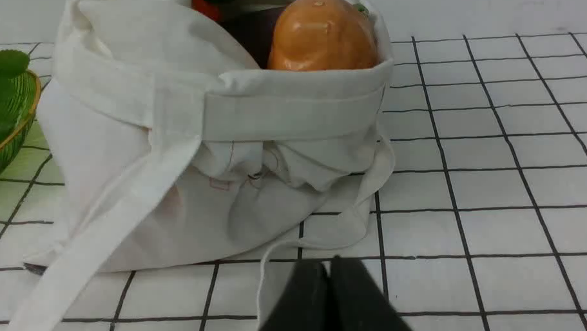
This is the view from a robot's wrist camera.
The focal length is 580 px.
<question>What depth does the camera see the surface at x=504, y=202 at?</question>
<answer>Approx. 37 centimeters.</answer>
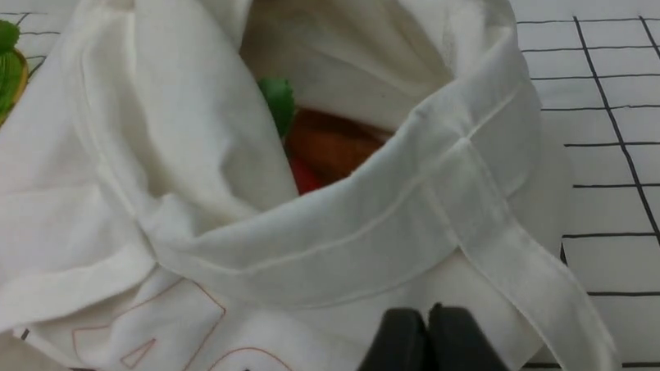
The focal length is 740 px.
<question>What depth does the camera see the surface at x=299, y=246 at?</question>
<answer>Approx. 21 centimeters.</answer>
